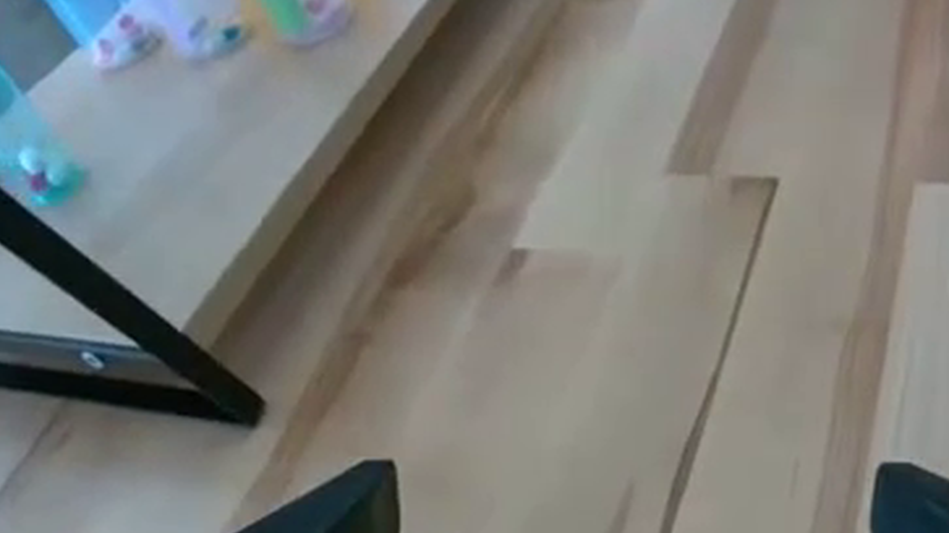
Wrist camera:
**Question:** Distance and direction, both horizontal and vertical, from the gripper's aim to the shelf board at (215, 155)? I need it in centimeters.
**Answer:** 14.0 centimeters to the left, then 1.6 centimeters up

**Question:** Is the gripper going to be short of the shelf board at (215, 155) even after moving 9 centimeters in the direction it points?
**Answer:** yes

